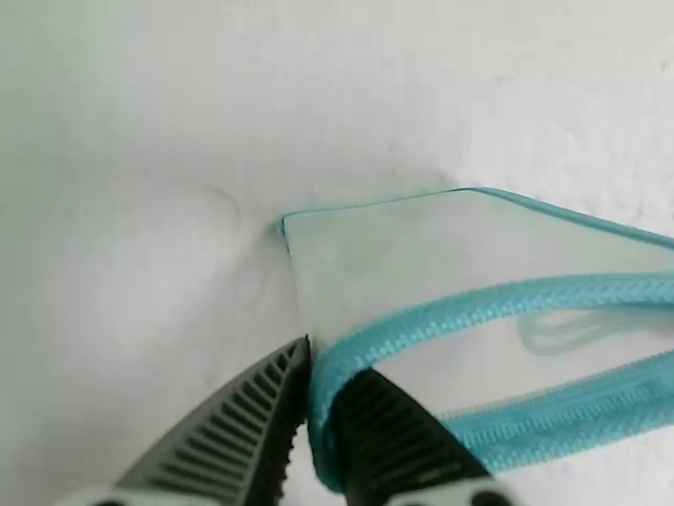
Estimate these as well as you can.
Along the camera's viewing axis, point (413, 444) is 93mm out.
Along the camera's viewing axis, point (33, 22) is 315mm out.
Along the camera's viewing axis, point (104, 336) is 296mm out.
Along the camera's viewing axis, point (552, 16) is 310mm out.
Along the camera's viewing axis, point (196, 377) is 293mm out.
Along the camera's viewing axis, point (19, 431) is 292mm out.
